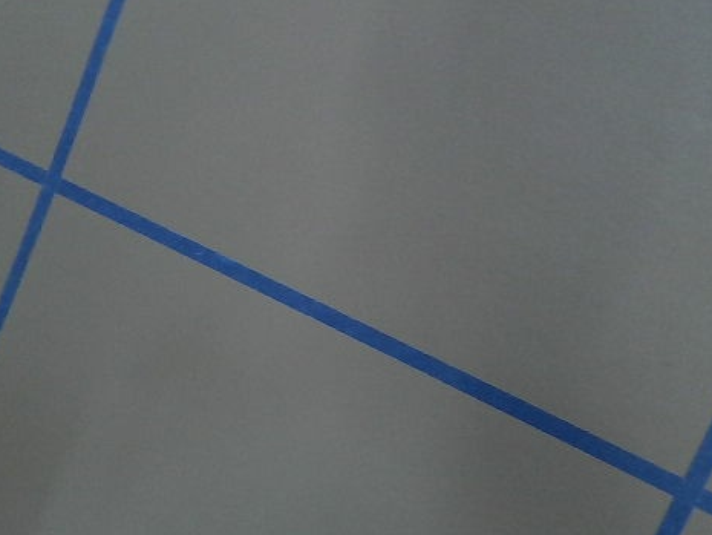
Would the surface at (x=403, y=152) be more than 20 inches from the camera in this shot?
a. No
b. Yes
a
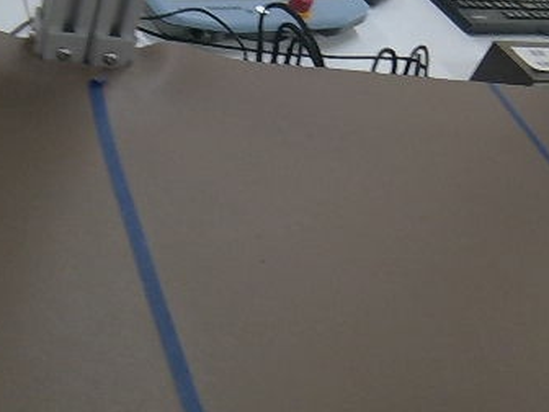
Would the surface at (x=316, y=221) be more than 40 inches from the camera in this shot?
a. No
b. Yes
a
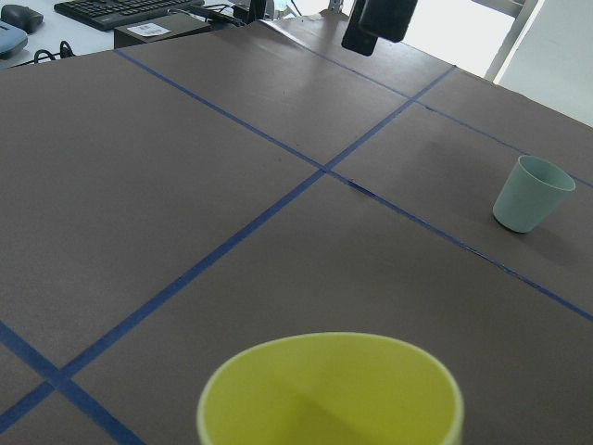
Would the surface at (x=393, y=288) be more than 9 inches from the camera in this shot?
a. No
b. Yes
b
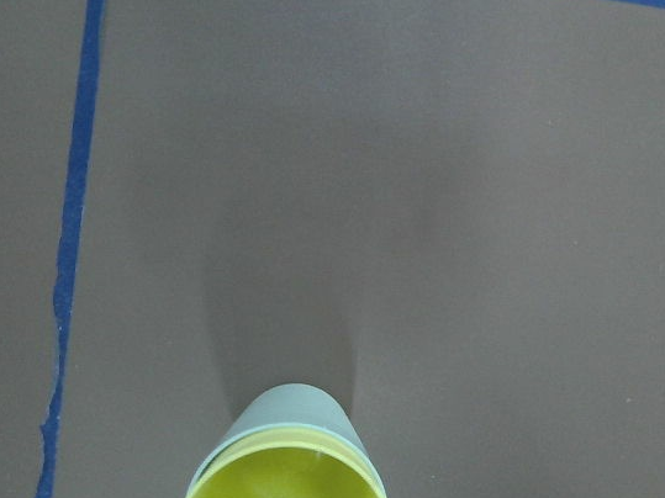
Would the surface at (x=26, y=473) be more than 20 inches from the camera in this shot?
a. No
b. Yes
a
